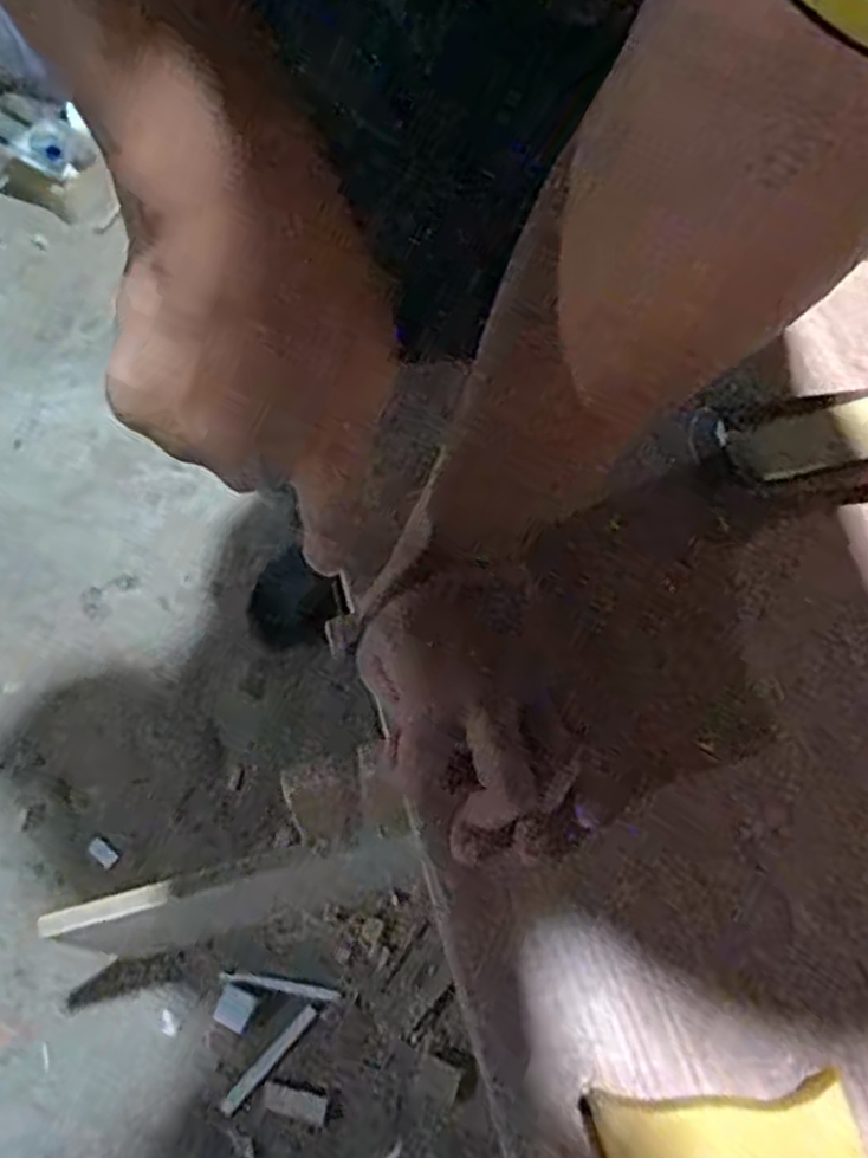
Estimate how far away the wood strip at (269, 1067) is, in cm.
101.5
